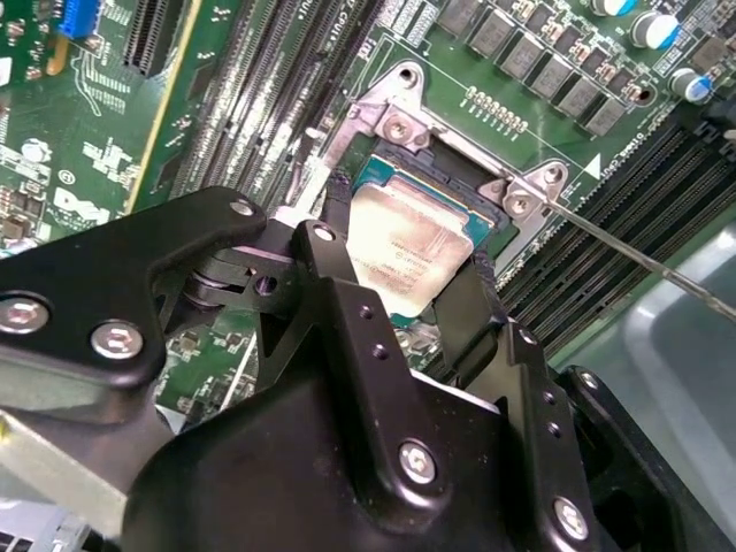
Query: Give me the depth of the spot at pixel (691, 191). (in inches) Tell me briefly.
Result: I'd say 6 inches.
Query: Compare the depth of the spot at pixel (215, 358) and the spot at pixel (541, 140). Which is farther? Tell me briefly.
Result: The spot at pixel (215, 358), I'd say.
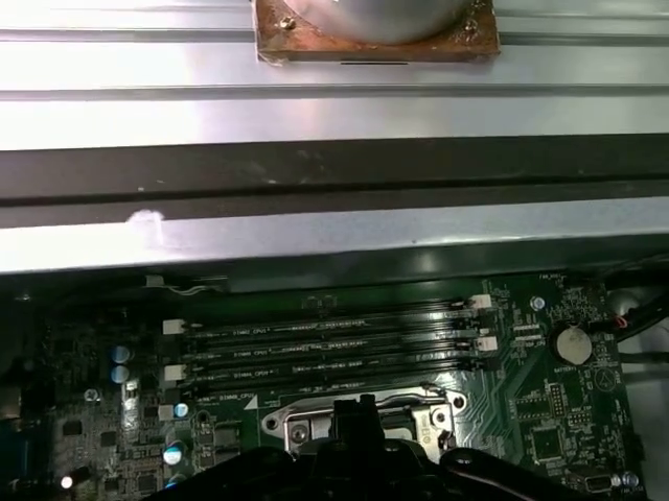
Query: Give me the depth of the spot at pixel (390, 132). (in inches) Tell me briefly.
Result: I'd say 10 inches.
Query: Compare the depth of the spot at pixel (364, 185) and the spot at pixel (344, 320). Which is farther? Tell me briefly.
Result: The spot at pixel (344, 320), I'd say.
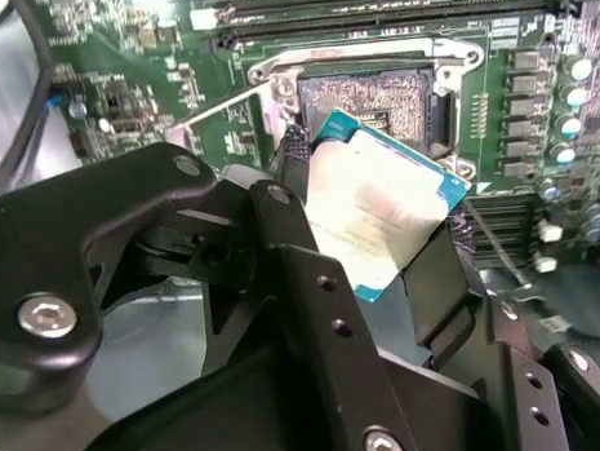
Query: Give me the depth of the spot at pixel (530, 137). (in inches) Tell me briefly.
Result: I'd say 9 inches.
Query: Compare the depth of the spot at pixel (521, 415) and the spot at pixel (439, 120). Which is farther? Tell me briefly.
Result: The spot at pixel (439, 120), I'd say.
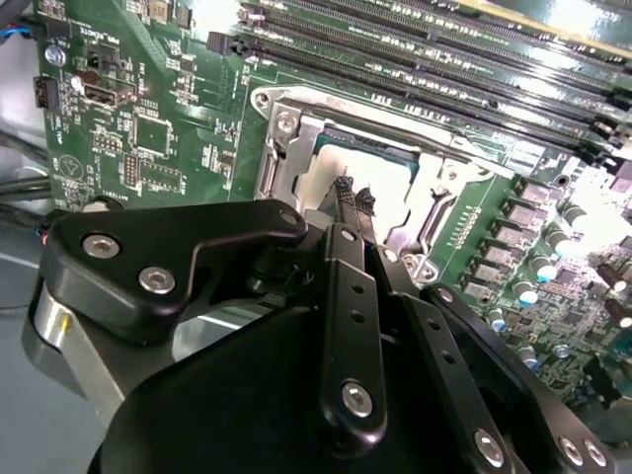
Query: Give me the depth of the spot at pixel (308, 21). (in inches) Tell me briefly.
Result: I'd say 5 inches.
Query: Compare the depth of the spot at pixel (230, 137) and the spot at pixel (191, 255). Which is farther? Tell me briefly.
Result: The spot at pixel (230, 137), I'd say.
